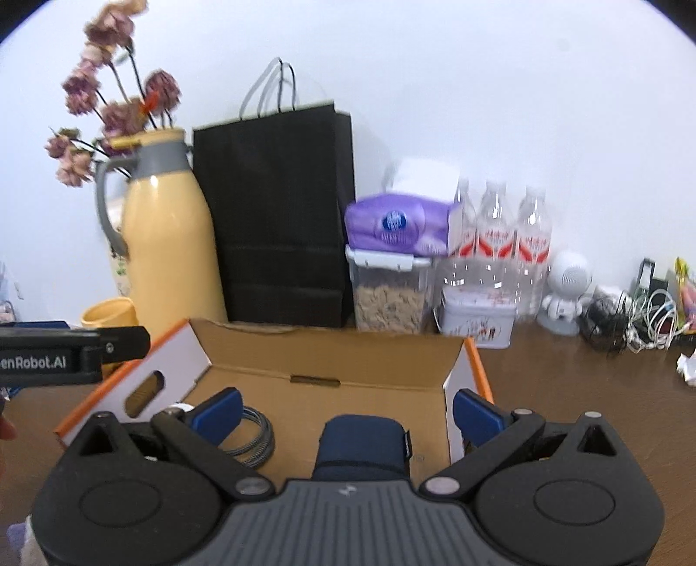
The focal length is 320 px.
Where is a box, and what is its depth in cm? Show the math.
Location: (392, 285)
Endpoints: (353, 288), (432, 293)
Apparent size = sqrt((432 - 353)^2 + (293 - 288)^2) = 79 px
Actual size: about 10.9 cm
Distance = focal length * actual size / apparent size = 320 * 10.9 / 79 = 44.2 cm
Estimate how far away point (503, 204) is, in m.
0.45
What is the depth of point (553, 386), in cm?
33.4
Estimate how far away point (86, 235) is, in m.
0.68
